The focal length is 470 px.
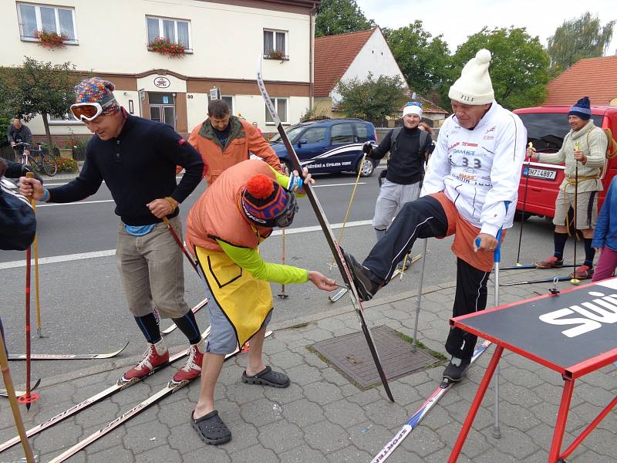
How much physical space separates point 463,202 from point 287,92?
2119cm

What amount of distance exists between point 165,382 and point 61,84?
1577 cm

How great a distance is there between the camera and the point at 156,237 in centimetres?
304

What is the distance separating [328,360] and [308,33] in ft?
73.5

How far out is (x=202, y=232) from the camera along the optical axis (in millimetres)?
2623

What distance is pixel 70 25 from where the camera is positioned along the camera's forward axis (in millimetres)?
18094

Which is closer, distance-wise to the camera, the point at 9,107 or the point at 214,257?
the point at 214,257

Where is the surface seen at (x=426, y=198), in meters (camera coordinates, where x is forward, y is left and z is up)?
(3.16, -0.79, 0.22)

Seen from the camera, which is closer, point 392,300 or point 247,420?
point 247,420

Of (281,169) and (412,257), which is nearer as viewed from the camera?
(281,169)

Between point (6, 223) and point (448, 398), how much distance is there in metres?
2.71

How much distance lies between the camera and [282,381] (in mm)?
3178

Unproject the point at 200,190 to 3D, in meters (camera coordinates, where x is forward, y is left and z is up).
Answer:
(12.18, 2.80, 1.07)

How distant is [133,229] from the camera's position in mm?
3055

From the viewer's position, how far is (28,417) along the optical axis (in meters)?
2.86

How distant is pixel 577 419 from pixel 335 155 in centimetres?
1227

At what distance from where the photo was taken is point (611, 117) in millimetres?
6750

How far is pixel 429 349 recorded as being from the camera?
3.73 m

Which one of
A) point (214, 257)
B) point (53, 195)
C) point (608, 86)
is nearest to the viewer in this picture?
point (214, 257)

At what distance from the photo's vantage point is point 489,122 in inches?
114

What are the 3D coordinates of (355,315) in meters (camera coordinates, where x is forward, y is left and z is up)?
(4.34, -0.43, -0.78)

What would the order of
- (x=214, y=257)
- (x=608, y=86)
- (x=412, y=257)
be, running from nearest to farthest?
(x=214, y=257) < (x=412, y=257) < (x=608, y=86)

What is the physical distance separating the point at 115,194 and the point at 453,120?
228 centimetres
